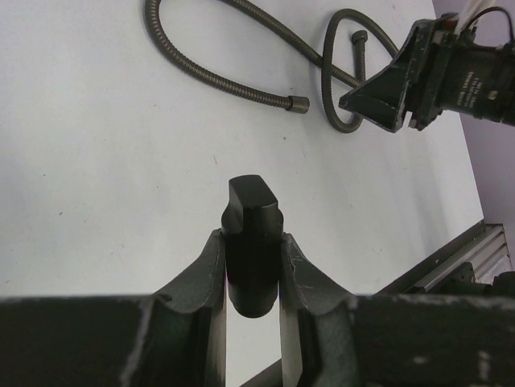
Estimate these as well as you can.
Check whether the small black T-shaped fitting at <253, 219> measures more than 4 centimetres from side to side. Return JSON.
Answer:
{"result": false}
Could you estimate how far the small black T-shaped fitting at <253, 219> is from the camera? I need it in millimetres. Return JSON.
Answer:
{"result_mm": 116}
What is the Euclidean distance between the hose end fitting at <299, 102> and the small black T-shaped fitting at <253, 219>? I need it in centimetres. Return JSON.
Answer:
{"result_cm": 31.3}
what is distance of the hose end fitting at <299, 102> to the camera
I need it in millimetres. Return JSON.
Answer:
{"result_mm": 398}
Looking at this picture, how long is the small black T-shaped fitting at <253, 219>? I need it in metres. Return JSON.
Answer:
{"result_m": 0.059}
